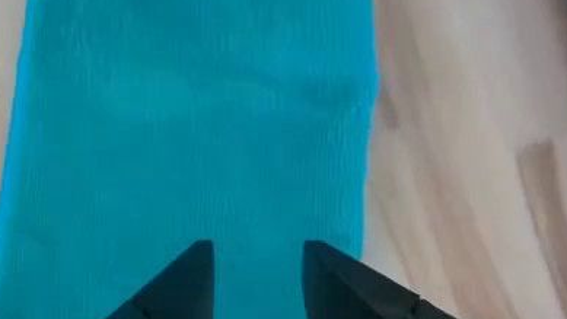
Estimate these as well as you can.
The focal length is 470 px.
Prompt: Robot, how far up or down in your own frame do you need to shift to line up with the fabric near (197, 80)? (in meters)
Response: 0.021 m up

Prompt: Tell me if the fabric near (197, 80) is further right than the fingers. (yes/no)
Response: no

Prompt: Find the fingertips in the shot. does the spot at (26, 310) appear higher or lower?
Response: lower

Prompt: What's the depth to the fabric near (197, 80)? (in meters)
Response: roughly 0.212 m

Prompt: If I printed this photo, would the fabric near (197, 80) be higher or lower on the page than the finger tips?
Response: higher

